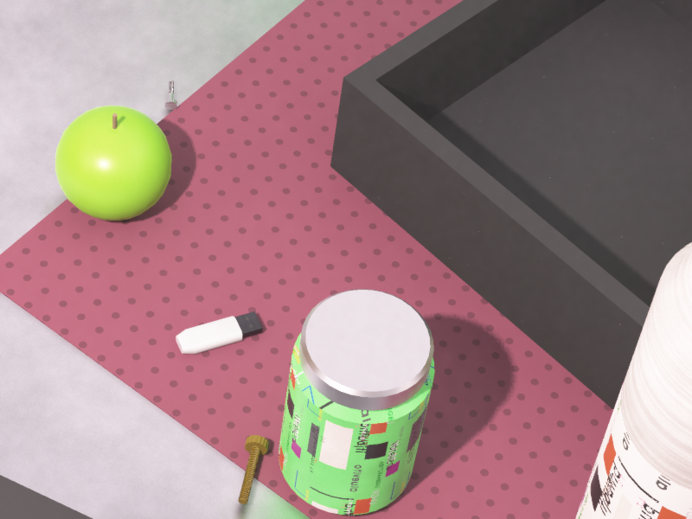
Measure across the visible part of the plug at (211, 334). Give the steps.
Physical size ~ 4.6 cm
Opposite edges: (178, 344), (259, 321)
Size in pixels = sqrt((259 - 178)**2 + (344 - 321)**2) = 84 px
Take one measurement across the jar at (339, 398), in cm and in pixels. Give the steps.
Physical size ~ 6.8 cm
Opposite edges: (287, 388), (424, 415)
Size in pixels = sqrt((424 - 287)**2 + (415 - 388)**2) = 140 px
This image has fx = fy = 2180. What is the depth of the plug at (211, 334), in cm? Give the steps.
Distance from the camera = focal length * physical size / size in pixels = 2180 * 4.6 / 84 = 119.4 cm
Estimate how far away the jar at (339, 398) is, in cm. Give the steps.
Distance from the camera = focal length * physical size / size in pixels = 2180 * 6.8 / 140 = 105.9 cm
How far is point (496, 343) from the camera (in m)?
1.18
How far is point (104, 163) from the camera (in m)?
1.16
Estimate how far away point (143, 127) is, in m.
1.18
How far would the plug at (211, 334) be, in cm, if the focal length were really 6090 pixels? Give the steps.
Distance from the camera = focal length * physical size / size in pixels = 6090 * 4.6 / 84 = 333.5 cm
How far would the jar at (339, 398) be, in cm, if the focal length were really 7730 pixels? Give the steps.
Distance from the camera = focal length * physical size / size in pixels = 7730 * 6.8 / 140 = 375.5 cm
